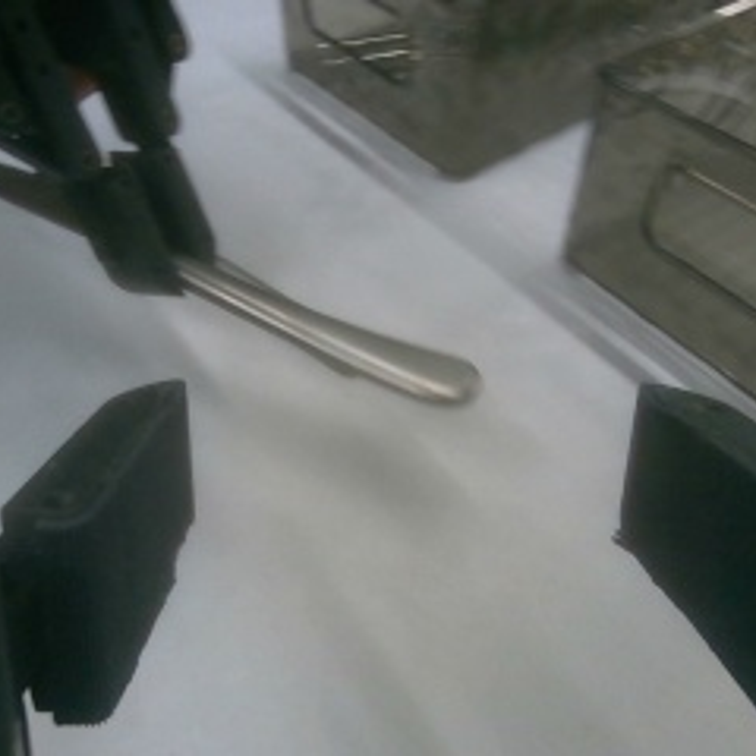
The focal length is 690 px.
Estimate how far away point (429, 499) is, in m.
0.207
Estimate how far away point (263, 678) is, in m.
0.176
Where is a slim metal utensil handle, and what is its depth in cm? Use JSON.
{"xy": [417, 370], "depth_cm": 19.3}
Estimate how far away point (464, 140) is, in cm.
29.2
